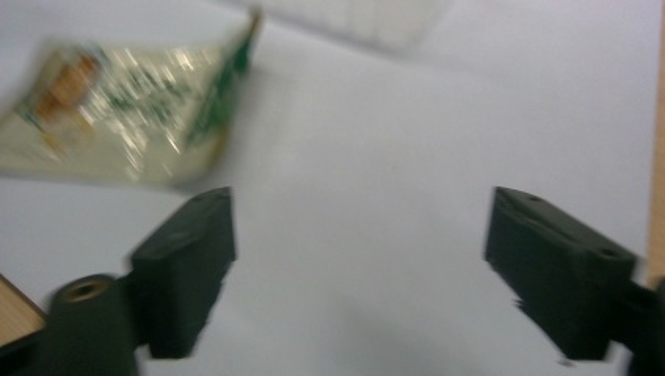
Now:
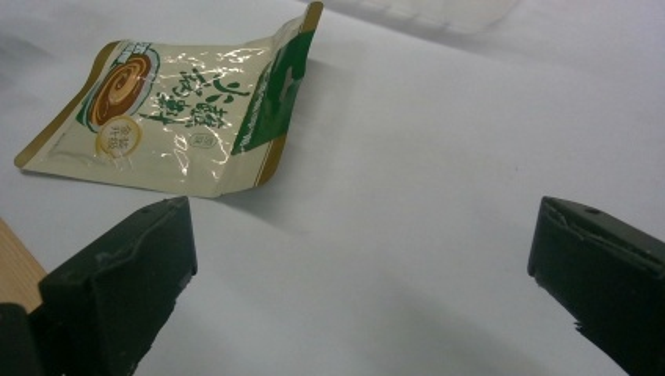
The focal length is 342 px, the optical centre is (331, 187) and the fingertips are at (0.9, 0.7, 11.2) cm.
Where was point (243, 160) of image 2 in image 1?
[194, 156]
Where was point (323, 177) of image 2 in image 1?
[267, 170]
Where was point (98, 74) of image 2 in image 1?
[46, 76]
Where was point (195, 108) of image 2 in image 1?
[147, 110]
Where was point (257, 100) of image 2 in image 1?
[209, 103]
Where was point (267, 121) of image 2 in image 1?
[216, 121]
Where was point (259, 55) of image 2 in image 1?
[211, 64]
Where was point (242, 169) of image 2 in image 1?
[192, 164]
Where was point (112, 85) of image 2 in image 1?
[62, 87]
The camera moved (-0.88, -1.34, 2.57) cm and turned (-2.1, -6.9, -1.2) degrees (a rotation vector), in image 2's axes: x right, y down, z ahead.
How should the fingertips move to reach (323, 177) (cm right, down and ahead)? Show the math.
Match in image 1: (267, 170)
Lens distortion: small
Corrected for the turn = (267, 170) rotated by (2.1, 6.9, 1.2) degrees = (309, 157)
Disparity in y = 157 - 177 = -20 px
Pixels from centre = 157 - 187 = -30 px
Depth = (focal length * move down - pixels from centre * move ahead) / disparity = (342 * (-1.34) - (-30) * 2.57) / (-20) = (-458.28 - (-77.1)) / (-20) = -381.18 / (-20) = 19.1 cm
Right of the camera = (x - centre x) * depth / focal length = (323 - 331) * 19.1 / 342 = -0.4 cm
Down from the camera = (y - centre y) * depth / focal length = (177 - 187) * 19.1 / 342 = -0.6 cm
From the fingertips = (right, down, depth) - fingertips = (-0.4, -0.6, 19.1) - (0.9, 0.7, 11.2) = (-1.3, -1.3, 7.9) cm
If I closed now, would that point be between the fingertips? no
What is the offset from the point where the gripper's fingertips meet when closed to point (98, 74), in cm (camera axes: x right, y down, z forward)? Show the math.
Match in image 1: (46, 76)
Lens distortion: small
Corrected for the turn = (46, 76) rotated by (2.1, 6.9, 1.2) degrees = (109, 67)
Disparity in x = 109 - 98 = 11 px
Pixels from centre = 109 - 331 = -222 px
Depth = (focal length * move right - pixels from centre * move ahead) / disparity = (342 * (-0.88) - (-222) * 2.57) / 11 = (-300.96 - (-570.54)) / 11 = 269.58 / 11 = 24.5 cm
Right of the camera ≈ -16.9 cm
Down from the camera ≈ -8.2 cm
From the fingertips = (right, down, depth) - fingertips = (-16.9, -8.2, 24.5) - (0.9, 0.7, 11.2) = (-17.8, -8.9, 13.3) cm
If I closed now, would that point be between the fingertips? no
